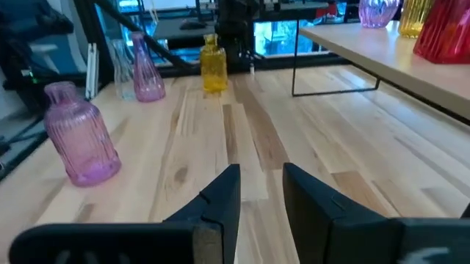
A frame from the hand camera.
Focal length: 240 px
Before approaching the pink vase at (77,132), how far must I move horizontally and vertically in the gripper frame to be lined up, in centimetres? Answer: left 20.3cm, then down 4.3cm
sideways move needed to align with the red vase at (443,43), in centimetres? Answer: right 17.9cm
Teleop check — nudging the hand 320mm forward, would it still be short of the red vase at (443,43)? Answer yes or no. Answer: no
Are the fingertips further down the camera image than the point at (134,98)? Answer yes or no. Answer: yes
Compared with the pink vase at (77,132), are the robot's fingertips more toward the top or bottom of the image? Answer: bottom
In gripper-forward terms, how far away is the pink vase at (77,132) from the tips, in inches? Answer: 6.6in
